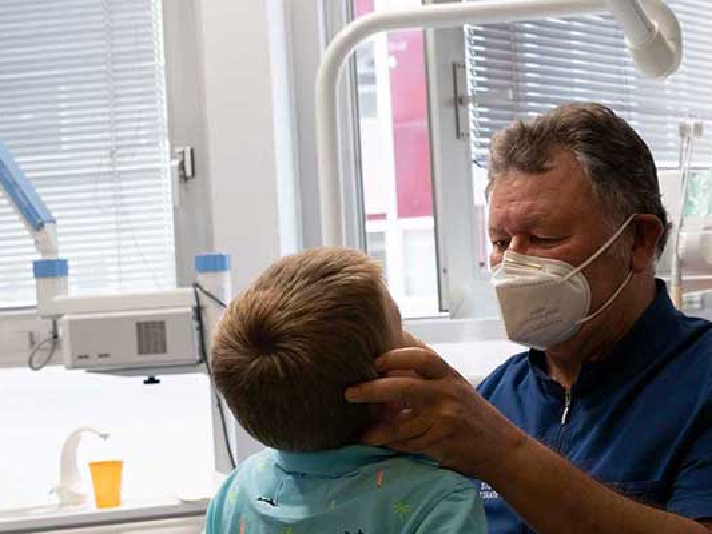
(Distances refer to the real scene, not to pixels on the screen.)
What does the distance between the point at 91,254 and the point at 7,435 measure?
55cm

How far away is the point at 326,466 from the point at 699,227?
3.99 ft

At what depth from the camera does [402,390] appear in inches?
42.0

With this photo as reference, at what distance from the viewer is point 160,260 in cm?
321

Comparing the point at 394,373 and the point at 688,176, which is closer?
the point at 394,373

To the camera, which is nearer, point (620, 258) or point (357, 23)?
point (620, 258)

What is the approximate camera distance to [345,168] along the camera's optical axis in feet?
10.5

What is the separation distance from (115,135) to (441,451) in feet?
7.50

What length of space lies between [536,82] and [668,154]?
39 centimetres

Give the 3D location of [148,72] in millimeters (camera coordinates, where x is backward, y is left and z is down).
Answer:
(-3182, 542, -509)

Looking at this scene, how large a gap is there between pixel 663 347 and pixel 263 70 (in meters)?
1.78

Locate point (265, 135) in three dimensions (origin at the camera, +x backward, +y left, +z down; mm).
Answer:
(-2985, 224, -324)

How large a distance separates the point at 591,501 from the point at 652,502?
0.54 feet

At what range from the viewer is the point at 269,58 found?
2992 mm

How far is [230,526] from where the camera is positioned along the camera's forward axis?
3.93 feet

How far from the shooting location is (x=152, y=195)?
320 cm

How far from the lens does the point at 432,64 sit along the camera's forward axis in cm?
308

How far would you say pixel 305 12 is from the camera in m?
3.16

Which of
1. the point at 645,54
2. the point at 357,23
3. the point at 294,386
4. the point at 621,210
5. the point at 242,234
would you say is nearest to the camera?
the point at 294,386

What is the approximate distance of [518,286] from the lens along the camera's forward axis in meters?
1.45

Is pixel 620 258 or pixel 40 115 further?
pixel 40 115

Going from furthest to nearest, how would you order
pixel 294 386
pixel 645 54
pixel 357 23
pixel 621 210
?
pixel 357 23, pixel 645 54, pixel 621 210, pixel 294 386

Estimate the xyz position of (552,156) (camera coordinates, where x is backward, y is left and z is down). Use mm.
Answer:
(-1442, -235, -132)
